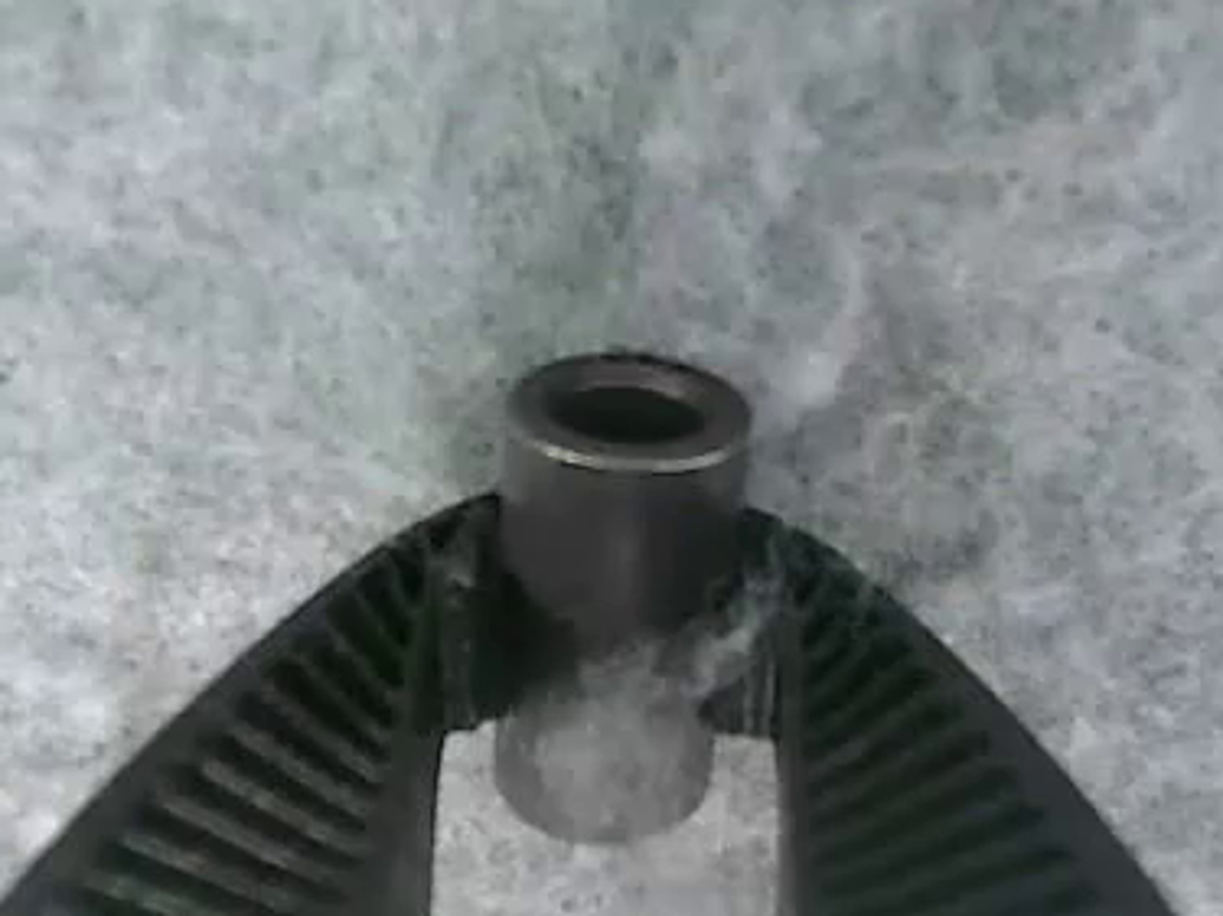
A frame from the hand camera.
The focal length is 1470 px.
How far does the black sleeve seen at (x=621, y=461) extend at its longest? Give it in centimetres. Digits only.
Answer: 3.9
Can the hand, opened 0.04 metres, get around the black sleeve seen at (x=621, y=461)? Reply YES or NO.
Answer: YES
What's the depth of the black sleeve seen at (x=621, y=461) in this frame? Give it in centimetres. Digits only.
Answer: 10.2
